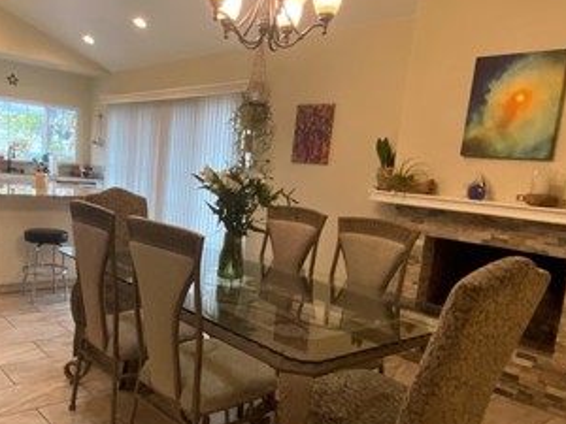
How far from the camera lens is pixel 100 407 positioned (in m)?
2.55

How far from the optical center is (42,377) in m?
2.78

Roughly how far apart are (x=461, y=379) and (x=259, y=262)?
1.56 m

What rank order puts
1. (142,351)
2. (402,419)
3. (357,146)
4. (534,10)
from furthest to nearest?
(357,146), (534,10), (142,351), (402,419)

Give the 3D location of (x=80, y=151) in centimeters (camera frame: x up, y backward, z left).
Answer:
(93, -778, 319)

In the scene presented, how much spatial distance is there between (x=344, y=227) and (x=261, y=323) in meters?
1.21

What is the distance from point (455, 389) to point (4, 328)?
121 inches

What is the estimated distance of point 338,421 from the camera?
1862 millimetres

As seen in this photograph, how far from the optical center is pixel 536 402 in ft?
11.2

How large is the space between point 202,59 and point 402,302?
4.10m

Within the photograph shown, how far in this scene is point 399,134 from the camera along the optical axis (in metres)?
4.14

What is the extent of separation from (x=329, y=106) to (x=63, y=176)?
4.57 metres

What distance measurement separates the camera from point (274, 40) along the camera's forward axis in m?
2.63

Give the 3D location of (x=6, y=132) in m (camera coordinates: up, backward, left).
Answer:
(1.14, -7.03, 3.99)

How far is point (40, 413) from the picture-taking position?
2.40 m

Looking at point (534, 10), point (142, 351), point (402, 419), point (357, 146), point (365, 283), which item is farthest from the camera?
point (357, 146)

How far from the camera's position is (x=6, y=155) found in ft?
23.0

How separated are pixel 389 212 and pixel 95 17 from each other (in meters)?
3.99

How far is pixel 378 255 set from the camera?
289 centimetres

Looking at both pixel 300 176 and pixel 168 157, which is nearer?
pixel 300 176

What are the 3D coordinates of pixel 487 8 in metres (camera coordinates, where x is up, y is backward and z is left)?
(1.29, -3.68, -1.26)

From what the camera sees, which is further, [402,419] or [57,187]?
[57,187]

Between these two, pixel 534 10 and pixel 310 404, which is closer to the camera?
pixel 310 404
